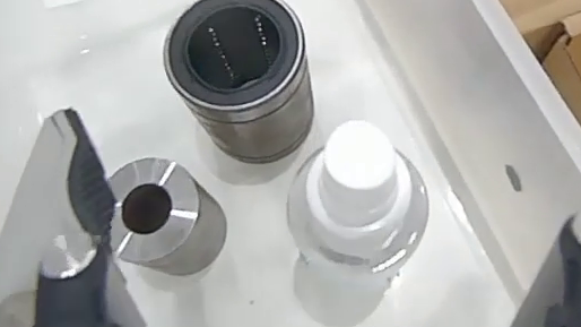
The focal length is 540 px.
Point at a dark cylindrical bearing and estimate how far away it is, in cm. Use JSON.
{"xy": [235, 60], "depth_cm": 23.7}
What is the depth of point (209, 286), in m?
0.23
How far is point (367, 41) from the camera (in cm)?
27.2
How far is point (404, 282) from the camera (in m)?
0.23
